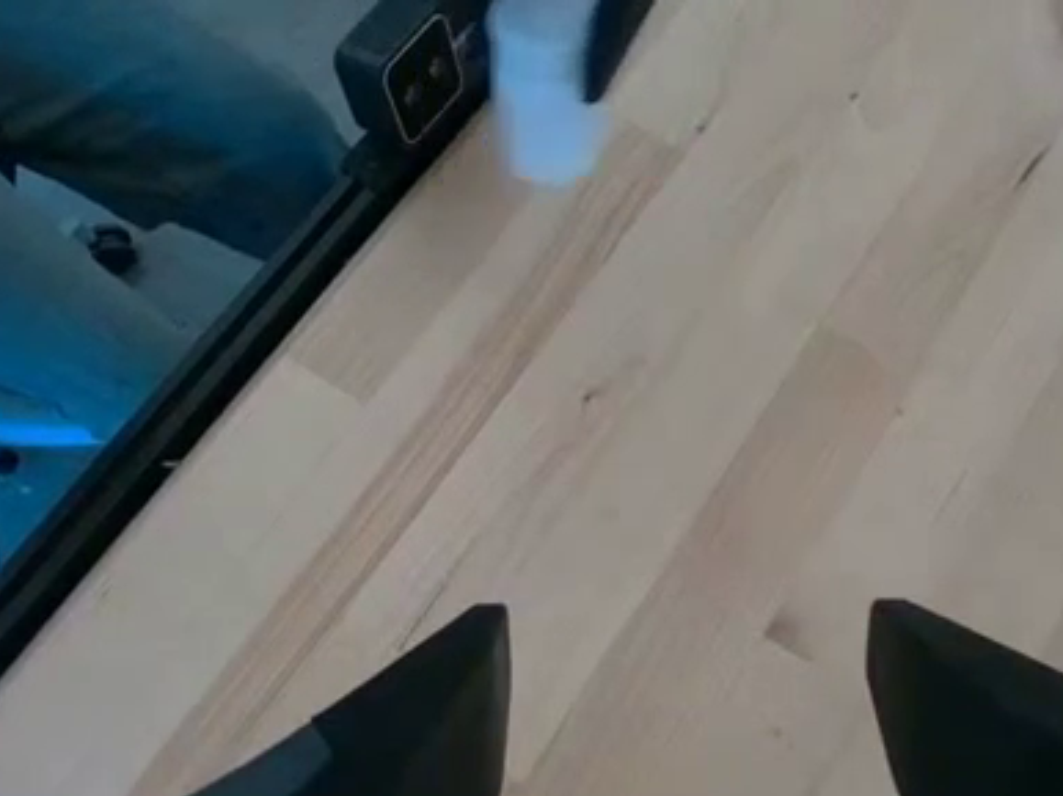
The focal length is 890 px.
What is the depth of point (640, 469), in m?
0.37
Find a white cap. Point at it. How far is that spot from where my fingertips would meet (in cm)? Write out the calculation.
Where the fingertips would meet: pixel (706, 639), depth ≈ 10.9 cm
White cap: pixel (549, 125), depth ≈ 28.5 cm
Ahead = object depth − fingertip depth = 28.5 − 10.9 = 17.6 cm
Right of the fingertips ≈ -3.3 cm
Down from the fingertips ≈ -13.4 cm
Total distance = √(ahead² + right² + down²) = √(17.6² + (-3.3)² + (-13.4)²) = 22.4 cm
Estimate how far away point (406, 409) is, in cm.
37.9
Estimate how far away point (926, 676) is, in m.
0.10
